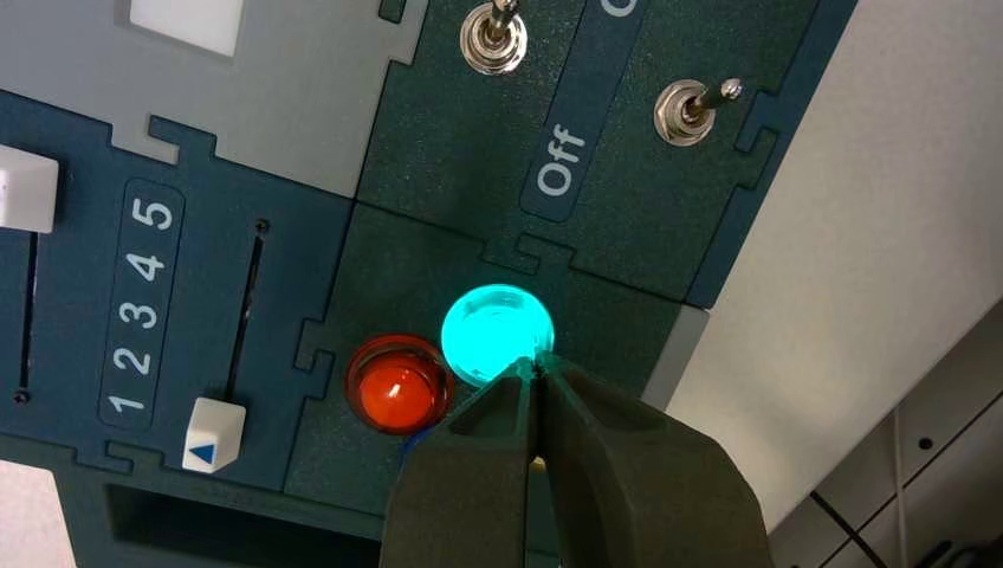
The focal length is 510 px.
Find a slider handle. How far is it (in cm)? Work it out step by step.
Location: (215, 434)
Endpoints: (206, 474), (221, 401)
Size in the image = √((221 − 206)² + (474 − 401)²) = 75 px
True size ≈ 2.0 cm
Depth = focal length × true size / size in the image = 510 × 2.0 / 75 = 13.6 cm
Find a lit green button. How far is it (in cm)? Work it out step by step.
Location: (496, 333)
Endpoints: (442, 356), (543, 304)
Size in the image = √((543 − 442)² + (356 − 304)²) = 114 px
True size ≈ 3.3 cm
Depth = focal length × true size / size in the image = 510 × 3.3 / 114 = 14.8 cm
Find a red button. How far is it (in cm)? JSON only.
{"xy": [398, 386], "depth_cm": 14.6}
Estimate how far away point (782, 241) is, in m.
0.24
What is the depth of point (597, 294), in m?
0.15
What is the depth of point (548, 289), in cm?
14.9
